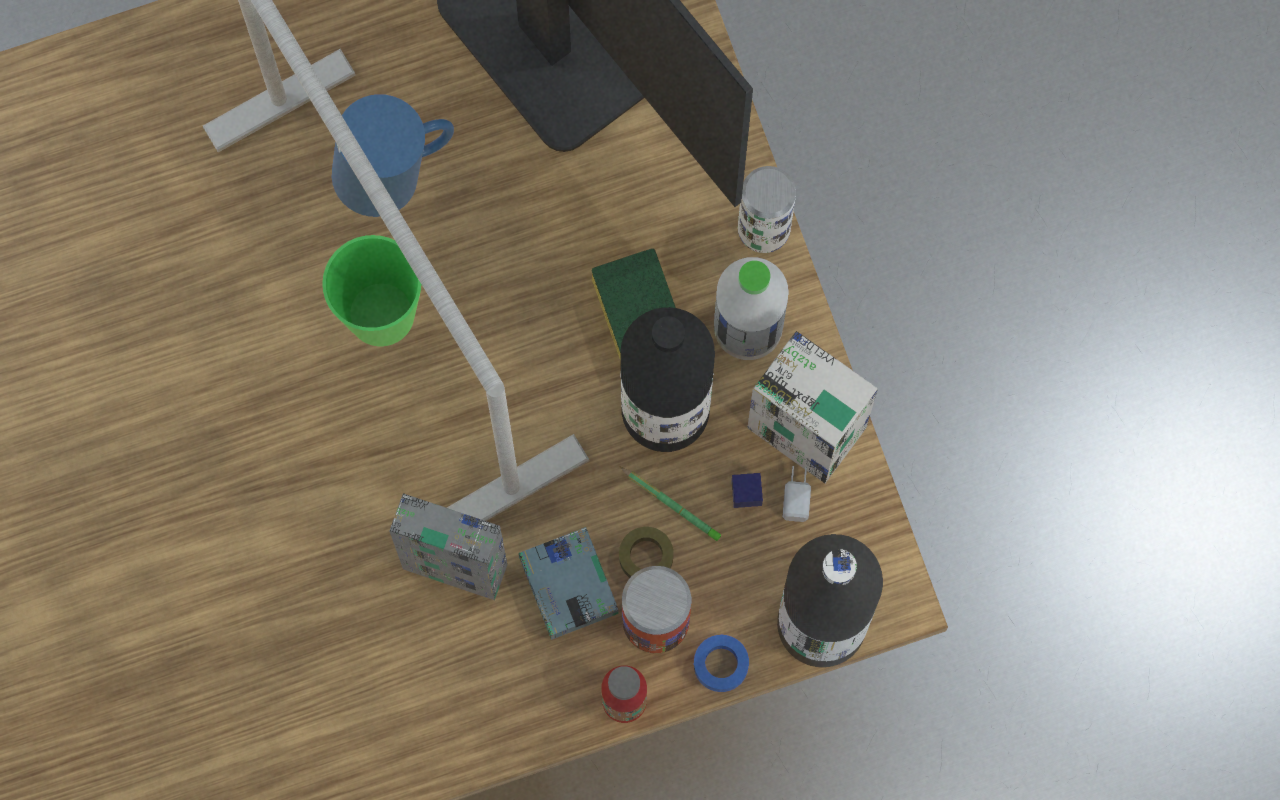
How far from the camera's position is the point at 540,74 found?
11.769 feet

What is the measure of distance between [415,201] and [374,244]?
1.209 feet

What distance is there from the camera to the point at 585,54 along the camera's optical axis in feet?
11.785

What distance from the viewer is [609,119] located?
11.734 ft

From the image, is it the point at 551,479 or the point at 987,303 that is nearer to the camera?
the point at 551,479

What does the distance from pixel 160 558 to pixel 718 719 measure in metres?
0.962

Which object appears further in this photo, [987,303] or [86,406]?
[987,303]

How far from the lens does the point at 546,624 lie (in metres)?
3.443

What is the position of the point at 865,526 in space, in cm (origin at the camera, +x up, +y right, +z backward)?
(-12.5, 22.2, -349.2)

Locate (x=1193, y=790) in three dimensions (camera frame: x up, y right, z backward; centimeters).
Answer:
(-46.4, 65.8, -421.1)

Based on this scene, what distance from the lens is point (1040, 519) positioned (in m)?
4.285

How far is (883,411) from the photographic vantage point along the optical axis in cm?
431.5

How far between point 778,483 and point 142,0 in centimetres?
133.5

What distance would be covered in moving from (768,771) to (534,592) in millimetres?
846

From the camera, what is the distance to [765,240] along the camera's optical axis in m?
3.505

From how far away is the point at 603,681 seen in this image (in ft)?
11.049
